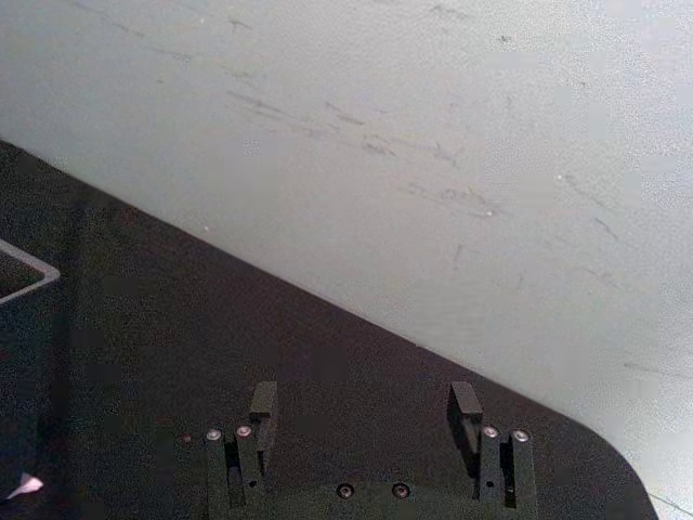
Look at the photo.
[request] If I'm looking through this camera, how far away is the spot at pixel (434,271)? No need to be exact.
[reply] The distance between the lens and the spot at pixel (434,271) is 42 cm.
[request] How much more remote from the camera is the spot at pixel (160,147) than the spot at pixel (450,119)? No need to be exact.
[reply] Depth-wise, the spot at pixel (160,147) exceeds the spot at pixel (450,119) by 9 cm.
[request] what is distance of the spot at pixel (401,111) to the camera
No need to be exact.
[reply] The depth of the spot at pixel (401,111) is 37 cm.
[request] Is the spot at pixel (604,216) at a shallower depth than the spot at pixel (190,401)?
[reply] no
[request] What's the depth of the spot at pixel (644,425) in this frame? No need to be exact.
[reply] The spot at pixel (644,425) lies at roughly 41 cm from the camera.
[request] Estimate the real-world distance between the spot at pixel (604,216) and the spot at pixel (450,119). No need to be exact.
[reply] From the spot at pixel (604,216) to the spot at pixel (450,119) it is 15 cm.
